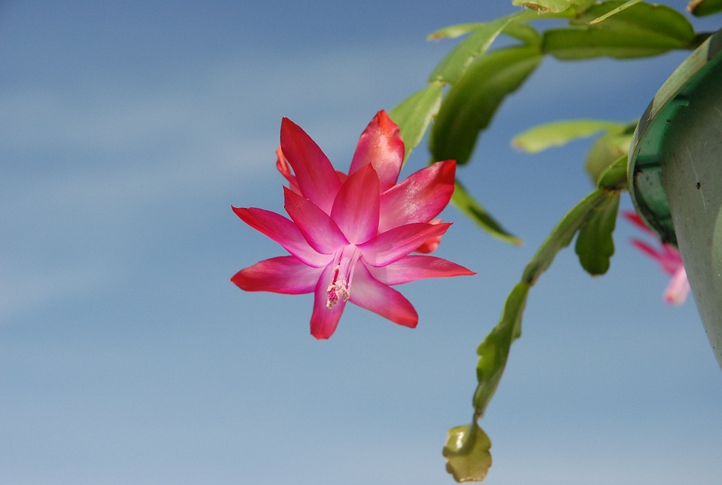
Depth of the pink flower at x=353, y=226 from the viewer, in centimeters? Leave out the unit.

28.4

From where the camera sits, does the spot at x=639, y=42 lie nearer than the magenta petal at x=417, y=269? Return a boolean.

False

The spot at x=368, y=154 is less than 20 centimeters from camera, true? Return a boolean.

False

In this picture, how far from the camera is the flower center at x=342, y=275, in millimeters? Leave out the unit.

286

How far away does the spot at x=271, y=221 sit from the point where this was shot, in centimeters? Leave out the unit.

28.4

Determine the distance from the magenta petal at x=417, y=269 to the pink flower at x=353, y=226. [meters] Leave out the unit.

0.021

